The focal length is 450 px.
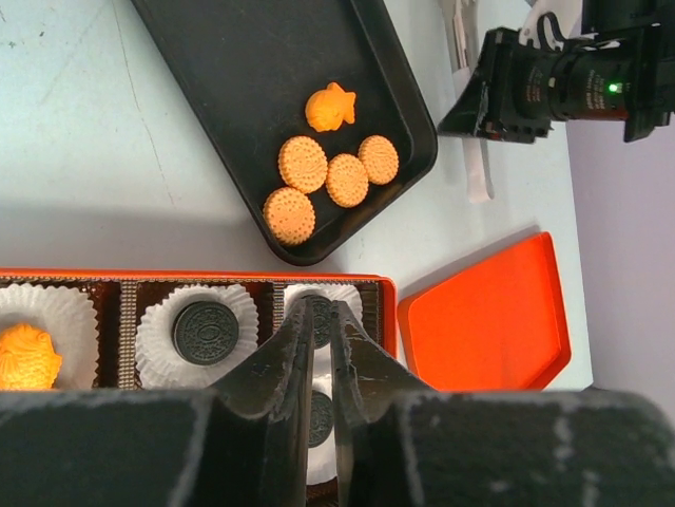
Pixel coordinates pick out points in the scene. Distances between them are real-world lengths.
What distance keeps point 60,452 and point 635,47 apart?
1.364 ft

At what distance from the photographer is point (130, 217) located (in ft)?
1.014

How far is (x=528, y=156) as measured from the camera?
653mm

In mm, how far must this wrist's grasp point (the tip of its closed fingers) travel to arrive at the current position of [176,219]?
217

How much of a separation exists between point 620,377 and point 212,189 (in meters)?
0.780

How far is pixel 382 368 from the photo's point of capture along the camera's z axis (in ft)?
0.294

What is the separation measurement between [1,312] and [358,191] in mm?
289

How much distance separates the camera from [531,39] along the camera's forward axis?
418mm

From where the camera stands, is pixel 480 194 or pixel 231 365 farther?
pixel 480 194

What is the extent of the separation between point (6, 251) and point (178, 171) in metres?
0.121

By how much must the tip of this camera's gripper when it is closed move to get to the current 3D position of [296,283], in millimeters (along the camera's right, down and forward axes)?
(-27, 6, 211)

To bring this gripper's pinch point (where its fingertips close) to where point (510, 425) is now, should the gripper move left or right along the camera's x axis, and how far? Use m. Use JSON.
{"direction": "right", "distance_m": 0.018}

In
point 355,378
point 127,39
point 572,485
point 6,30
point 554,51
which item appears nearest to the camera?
point 572,485

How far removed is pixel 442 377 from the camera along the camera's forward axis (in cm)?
51.0

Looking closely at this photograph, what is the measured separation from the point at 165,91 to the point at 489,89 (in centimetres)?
29.3

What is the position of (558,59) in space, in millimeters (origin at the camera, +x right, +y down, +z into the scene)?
(188, -165, 388)

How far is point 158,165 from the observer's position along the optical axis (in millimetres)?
323

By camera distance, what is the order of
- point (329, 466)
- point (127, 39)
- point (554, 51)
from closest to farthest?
point (127, 39)
point (329, 466)
point (554, 51)

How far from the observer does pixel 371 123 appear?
1.506ft

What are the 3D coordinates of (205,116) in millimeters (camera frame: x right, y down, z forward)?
(-95, -98, 323)

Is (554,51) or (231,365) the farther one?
(554,51)

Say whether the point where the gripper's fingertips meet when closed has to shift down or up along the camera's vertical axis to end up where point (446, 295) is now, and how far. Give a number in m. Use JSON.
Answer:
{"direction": "down", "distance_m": 0.030}

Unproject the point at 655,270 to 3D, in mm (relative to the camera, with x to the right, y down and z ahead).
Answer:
(503, 28, 724)

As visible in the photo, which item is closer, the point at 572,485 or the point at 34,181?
the point at 572,485

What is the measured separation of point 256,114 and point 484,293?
1.173ft

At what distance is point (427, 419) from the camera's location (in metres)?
0.033

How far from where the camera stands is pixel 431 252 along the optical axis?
1.669ft
